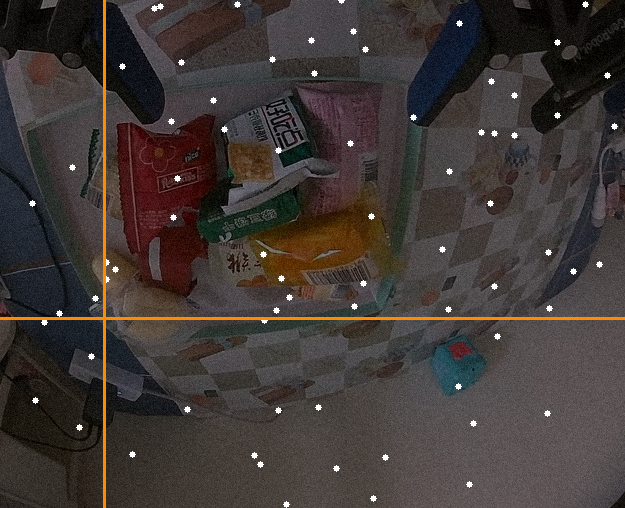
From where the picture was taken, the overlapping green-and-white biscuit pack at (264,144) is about 16.1 cm away.
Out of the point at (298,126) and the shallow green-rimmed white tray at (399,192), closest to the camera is the point at (298,126).
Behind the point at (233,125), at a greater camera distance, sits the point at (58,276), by 6.3 cm.
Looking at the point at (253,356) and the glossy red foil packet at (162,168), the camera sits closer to the glossy red foil packet at (162,168).
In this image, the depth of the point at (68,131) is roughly 15.1 cm.
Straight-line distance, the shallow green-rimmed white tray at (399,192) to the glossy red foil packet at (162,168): 20.3 cm.
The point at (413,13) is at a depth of 16.1 cm.
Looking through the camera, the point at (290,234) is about 20.6 cm away.
